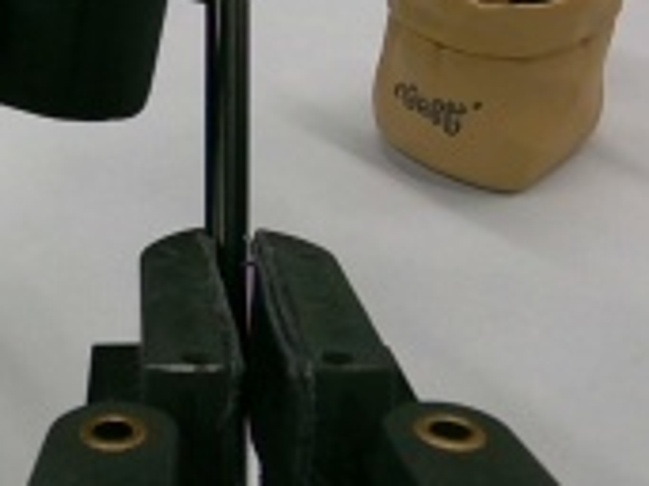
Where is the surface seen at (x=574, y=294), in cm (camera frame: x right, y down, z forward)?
(7.9, 1.7, 29.0)

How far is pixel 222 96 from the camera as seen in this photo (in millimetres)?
90

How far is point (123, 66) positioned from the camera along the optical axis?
0.319 ft

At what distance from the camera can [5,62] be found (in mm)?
90

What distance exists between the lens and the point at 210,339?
0.257ft

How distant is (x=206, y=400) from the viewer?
7.5 cm

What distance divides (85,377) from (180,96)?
179mm

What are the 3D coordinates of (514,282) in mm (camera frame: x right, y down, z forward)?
(62, 13, 295)

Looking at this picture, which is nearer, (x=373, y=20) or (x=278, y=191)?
(x=278, y=191)

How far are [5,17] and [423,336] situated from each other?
0.685ft

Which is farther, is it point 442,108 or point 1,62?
point 442,108

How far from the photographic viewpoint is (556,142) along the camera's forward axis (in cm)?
32.1

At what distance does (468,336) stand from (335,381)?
20.9cm

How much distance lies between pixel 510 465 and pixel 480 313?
0.715 feet

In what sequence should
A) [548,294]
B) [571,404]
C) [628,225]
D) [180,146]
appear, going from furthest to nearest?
1. [180,146]
2. [628,225]
3. [548,294]
4. [571,404]

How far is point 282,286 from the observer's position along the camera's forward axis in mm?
89

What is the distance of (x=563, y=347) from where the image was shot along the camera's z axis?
0.894ft

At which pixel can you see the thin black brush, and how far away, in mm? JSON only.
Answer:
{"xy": [229, 81], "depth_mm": 90}
